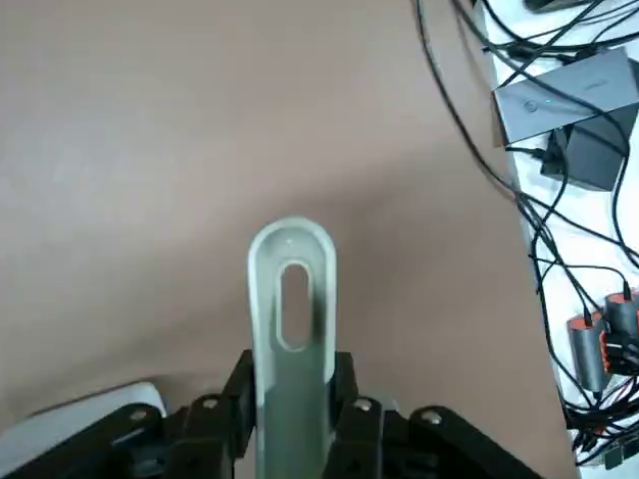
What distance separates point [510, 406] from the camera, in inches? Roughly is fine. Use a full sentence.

Along the camera's viewing axis, point [510, 406] is 20 inches out.

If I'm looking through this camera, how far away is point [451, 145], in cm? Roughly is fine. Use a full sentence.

The z-distance from the camera to point [451, 145] is 45 centimeters.

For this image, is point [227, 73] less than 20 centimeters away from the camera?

No.

